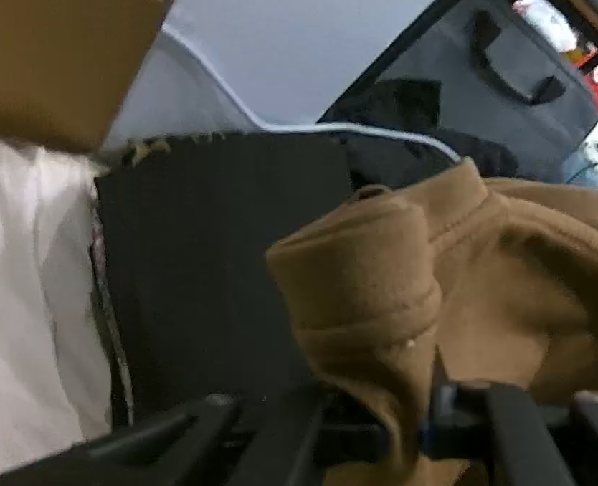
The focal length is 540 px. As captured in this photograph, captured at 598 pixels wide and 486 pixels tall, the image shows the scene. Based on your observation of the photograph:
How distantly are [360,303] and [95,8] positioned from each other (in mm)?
325

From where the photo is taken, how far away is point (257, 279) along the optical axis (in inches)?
14.37

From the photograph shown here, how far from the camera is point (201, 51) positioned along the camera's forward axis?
1.336 ft

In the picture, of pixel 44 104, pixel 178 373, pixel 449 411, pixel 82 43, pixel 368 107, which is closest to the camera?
pixel 449 411

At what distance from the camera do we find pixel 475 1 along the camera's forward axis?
25.10 inches

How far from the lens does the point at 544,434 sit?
0.234 ft

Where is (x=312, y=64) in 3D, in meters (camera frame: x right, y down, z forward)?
(0.008, -0.157, 0.449)

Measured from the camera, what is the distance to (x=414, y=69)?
69.8 centimetres

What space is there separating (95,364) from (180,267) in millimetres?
108

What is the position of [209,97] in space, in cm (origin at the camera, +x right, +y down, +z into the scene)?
(-8.1, -12.6, 44.6)

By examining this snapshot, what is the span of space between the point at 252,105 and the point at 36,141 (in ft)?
0.668

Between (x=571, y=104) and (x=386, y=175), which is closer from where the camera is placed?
(x=386, y=175)

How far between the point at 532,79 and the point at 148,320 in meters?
0.626

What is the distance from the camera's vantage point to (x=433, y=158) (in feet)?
2.120

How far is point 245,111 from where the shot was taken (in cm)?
46.7

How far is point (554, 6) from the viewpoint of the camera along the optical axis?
2.147 ft

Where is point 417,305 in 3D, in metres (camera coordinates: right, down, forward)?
(0.021, 0.011, 0.092)

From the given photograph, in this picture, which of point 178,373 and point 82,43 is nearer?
point 178,373

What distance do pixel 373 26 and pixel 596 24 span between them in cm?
39.5

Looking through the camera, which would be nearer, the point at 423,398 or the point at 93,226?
the point at 423,398

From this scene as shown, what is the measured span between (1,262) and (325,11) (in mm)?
325

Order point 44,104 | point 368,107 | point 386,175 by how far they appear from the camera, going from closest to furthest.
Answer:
1. point 44,104
2. point 386,175
3. point 368,107

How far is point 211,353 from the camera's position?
318 millimetres
